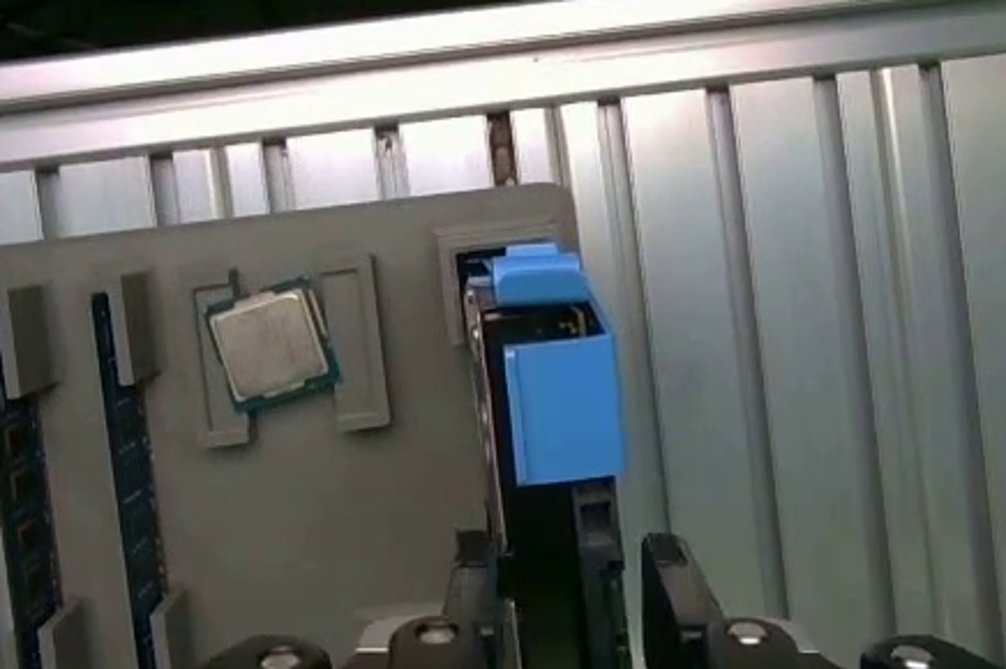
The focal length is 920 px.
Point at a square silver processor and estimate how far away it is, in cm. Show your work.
Pixel: (271, 337)
Edges: (222, 360), (318, 328)
Size in the image = sqrt((318 - 222)^2 + (360 - 328)^2) = 101 px
Physical size ≈ 3.4 cm
Distance = focal length * physical size / size in the image = 920 * 3.4 / 101 = 31.0 cm
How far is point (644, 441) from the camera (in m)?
0.33
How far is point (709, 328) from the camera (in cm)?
33.1
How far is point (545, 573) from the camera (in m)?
0.17
